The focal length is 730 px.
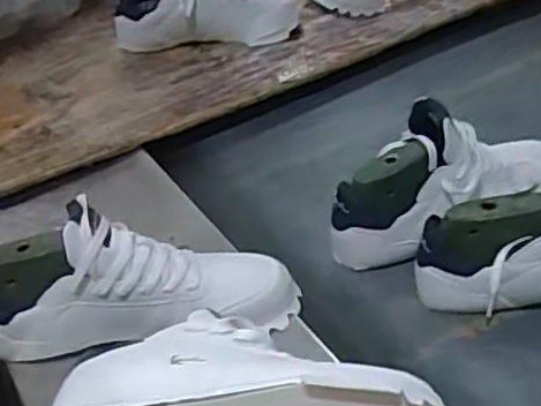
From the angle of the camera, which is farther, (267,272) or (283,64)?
(283,64)

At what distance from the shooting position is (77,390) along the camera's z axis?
501 mm

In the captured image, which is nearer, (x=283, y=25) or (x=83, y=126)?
(x=83, y=126)

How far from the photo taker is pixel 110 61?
108.2 centimetres

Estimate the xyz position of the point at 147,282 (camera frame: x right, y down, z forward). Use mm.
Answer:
(-101, 65, 589)

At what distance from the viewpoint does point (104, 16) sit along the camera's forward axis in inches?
47.41

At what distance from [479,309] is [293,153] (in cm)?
34.6

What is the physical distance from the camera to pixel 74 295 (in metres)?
0.582

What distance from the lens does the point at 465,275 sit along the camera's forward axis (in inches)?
25.67

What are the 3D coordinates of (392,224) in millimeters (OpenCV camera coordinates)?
(118, 21, 711)

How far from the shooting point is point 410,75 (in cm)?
102.5

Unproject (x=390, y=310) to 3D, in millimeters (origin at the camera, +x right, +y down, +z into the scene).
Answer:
(116, 105, 705)

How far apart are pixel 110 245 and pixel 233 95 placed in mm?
428

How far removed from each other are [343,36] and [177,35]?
0.784 ft

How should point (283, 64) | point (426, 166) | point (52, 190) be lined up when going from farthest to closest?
point (283, 64) → point (52, 190) → point (426, 166)

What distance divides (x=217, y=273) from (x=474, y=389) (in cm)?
24.4

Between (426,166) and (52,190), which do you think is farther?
(52,190)

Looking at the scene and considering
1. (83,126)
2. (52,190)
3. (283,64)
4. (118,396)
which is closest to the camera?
(118,396)

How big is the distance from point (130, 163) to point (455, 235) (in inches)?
15.40

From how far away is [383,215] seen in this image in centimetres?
70.9

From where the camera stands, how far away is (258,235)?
790 mm

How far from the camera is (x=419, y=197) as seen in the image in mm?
702

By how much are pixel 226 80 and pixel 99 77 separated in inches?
7.64
